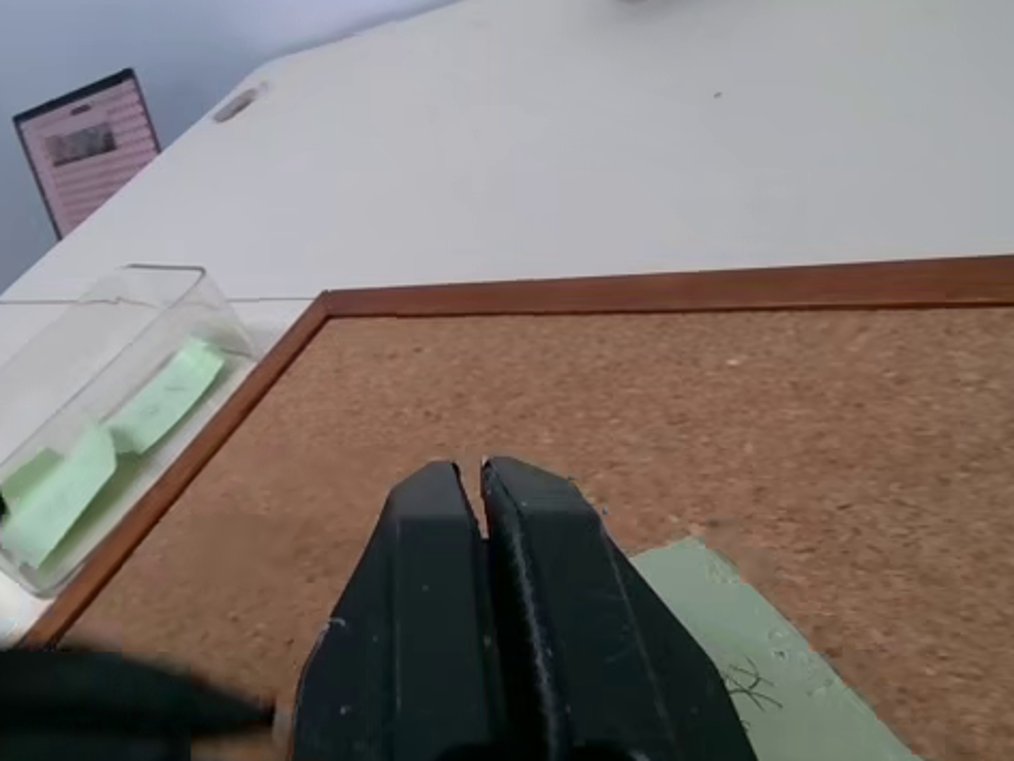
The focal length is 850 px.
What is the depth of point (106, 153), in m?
0.947
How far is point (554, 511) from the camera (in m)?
0.079
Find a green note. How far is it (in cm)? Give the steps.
Position in the image: (170, 395)
Edge pixels: (116, 448), (216, 348)
Apparent size = sqrt((216 - 116)^2 + (448 - 348)^2) = 141 px
Physical size: about 6.3 cm
Depth = focal length * physical size / apparent size = 850 * 6.3 / 141 = 38.0 cm
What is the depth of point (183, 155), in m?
0.760
